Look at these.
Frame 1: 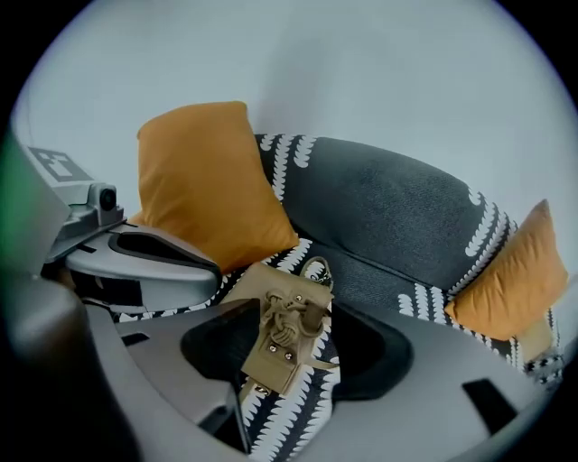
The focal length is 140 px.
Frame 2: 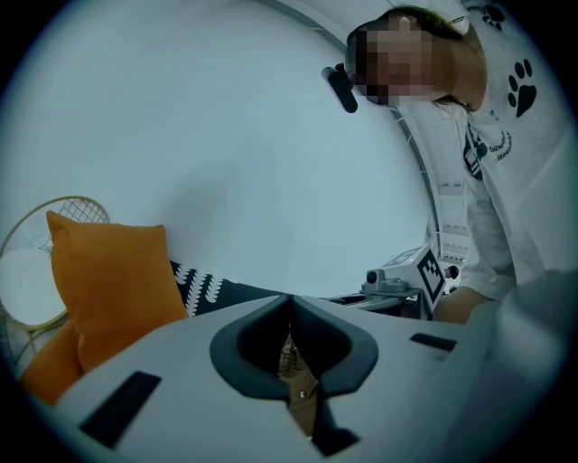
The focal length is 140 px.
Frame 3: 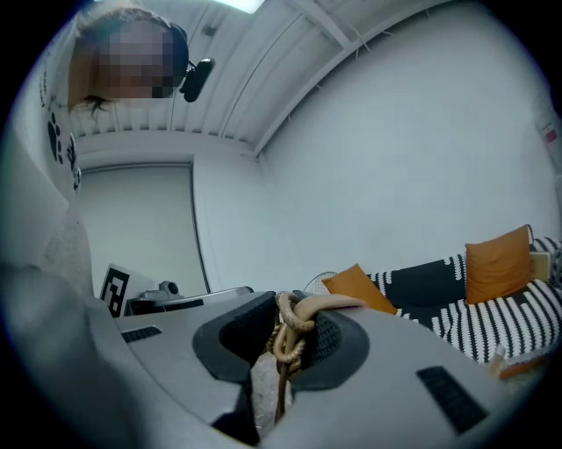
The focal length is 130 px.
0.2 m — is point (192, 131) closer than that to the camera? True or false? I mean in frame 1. False
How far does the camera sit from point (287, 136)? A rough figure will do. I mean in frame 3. Around 1.83 m
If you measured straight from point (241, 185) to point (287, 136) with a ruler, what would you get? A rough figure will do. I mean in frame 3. Around 1.06 m
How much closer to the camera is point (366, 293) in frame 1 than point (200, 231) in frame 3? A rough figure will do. 1.12 m
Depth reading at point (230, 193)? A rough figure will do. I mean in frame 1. Around 0.31 m
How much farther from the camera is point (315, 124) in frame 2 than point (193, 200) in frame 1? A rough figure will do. 0.47 m
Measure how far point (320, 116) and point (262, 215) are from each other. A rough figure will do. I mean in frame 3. Around 1.62 m
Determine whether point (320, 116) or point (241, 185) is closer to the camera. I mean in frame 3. Point (320, 116)
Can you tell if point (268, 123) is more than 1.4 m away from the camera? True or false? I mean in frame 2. False
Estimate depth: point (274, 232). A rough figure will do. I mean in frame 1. Around 0.40 m
